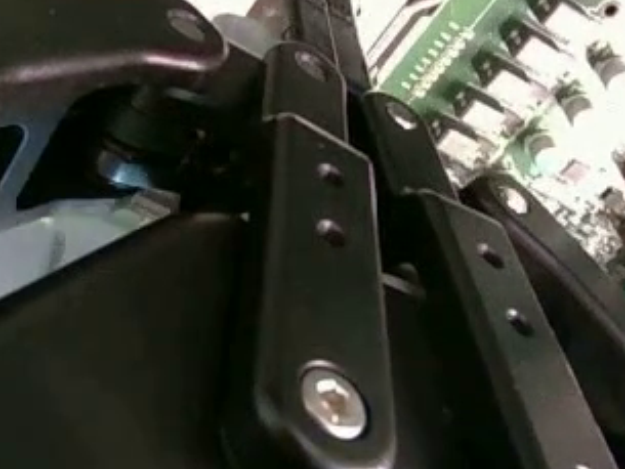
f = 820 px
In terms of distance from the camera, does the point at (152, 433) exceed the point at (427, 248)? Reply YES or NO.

NO

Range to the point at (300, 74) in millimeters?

The camera is 123mm from the point at (300, 74).

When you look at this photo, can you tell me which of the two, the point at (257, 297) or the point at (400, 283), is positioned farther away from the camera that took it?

The point at (400, 283), it's more distant.

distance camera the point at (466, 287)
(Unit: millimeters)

Roughly 96mm.

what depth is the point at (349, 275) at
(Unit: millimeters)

86mm.

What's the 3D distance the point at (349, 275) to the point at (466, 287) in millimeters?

I'd say 18mm.

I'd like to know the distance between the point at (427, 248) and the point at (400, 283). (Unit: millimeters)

Just about 6mm.

